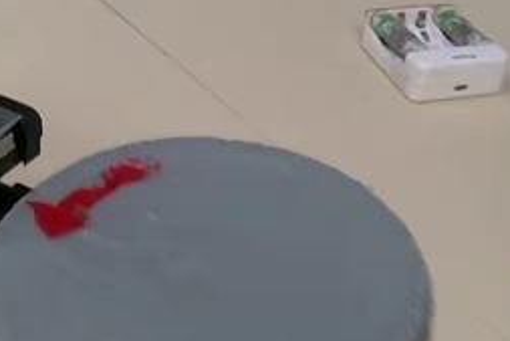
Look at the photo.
[request] Looking at the battery charger, how wide is it?
[a] 7.6 cm [b] 31.1 cm [c] 15.4 cm
[reply] [a] 7.6 cm
